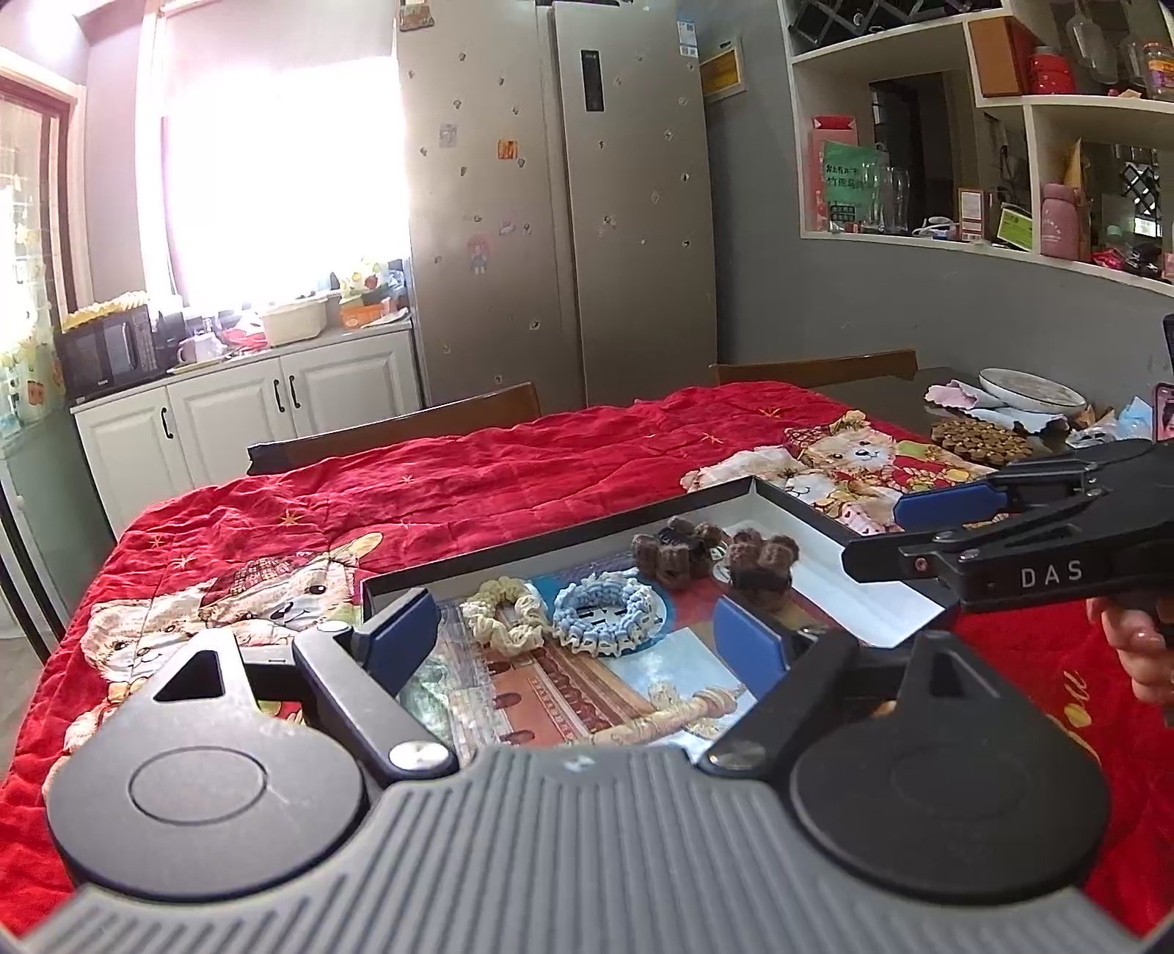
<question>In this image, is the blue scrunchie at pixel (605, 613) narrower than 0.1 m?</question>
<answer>Yep</answer>
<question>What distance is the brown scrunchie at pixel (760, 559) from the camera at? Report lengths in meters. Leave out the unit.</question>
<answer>0.310</answer>
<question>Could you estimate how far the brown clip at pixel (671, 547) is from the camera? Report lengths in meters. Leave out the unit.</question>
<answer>0.355</answer>
